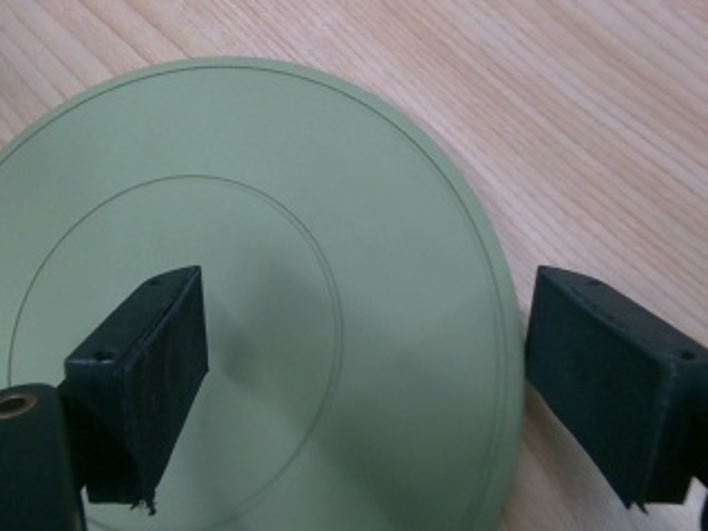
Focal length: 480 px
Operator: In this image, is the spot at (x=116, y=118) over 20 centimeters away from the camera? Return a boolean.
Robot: False
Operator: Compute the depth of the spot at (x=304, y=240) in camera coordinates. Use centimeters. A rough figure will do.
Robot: 12 centimeters.
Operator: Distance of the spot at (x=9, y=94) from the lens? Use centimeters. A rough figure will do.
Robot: 16 centimeters.
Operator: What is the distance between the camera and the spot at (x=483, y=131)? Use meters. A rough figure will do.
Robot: 0.13 meters.
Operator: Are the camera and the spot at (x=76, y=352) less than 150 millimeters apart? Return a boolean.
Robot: True
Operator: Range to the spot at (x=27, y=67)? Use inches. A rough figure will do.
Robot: 6 inches.
